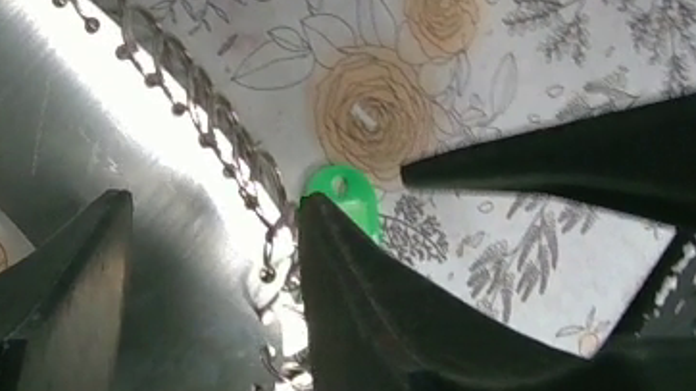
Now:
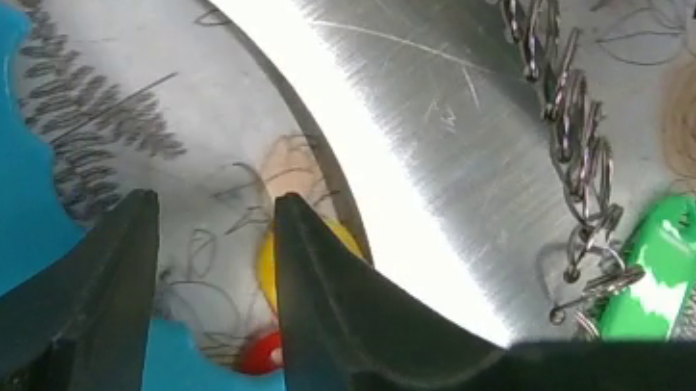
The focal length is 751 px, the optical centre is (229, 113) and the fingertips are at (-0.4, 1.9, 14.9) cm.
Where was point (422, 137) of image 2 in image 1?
[91, 189]
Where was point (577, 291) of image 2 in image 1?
[276, 288]
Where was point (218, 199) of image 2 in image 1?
out of view
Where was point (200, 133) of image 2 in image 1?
out of view
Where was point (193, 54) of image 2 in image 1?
out of view
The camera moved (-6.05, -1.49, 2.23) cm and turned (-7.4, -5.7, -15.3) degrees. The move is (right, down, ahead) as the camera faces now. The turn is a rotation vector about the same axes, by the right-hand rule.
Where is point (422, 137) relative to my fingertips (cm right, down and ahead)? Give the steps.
Same point in image 1: (91, 189)
Lens distortion: small
With the camera's turn undone = (91, 189) rotated by (7.4, 5.7, 15.3) degrees = (164, 64)
Shift in x = 164 − 422 = -258 px
Pixels from centre = 164 − 229 = -65 px
Depth = (focal length × move right − pixels from centre × move ahead) / shift = (751 × (-6.05) − (-65) × 2.23) / (-258) = (-4543.55 − (-144.95)) / (-258) = -4398.6 / (-258) = 17.0 cm
Right of the camera = (x − centre x) × depth / focal length = (422 − 229) × 17.0 / 751 = 4.4 cm
Down from the camera = (y − centre y) × depth / focal length = (137 − 113) × 17.0 / 751 = 0.5 cm
From the fingertips = (right, down, depth) − fingertips = (4.4, 0.5, 17.0) − (-0.4, 1.9, 14.9) = (4.8, -1.4, 2.1) cm
Is that point where the fingertips would close? no
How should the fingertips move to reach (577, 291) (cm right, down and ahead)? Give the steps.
Same point in image 1: (276, 288)
Lens distortion: small
With the camera's turn undone = (276, 288) rotated by (7.4, 5.7, 15.3) degrees = (314, 206)
Shift in x = 314 − 577 = -263 px
Pixels from centre = 314 − 229 = 85 px
Depth = (focal length × move right − pixels from centre × move ahead) / shift = (751 × (-6.05) − 85 × 2.23) / (-263) = (-4543.55 − 189.55) / (-263) = -4733.1 / (-263) = 18.0 cm
Right of the camera = (x − centre x) × depth / focal length = (577 − 229) × 18.0 / 751 = 8.3 cm
Down from the camera = (y − centre y) × depth / focal length = (291 − 113) × 18.0 / 751 = 4.3 cm
From the fingertips = (right, down, depth) − fingertips = (8.3, 4.3, 18.0) − (-0.4, 1.9, 14.9) = (8.7, 2.4, 3.1) cm
Is that point where the fingertips would close? no
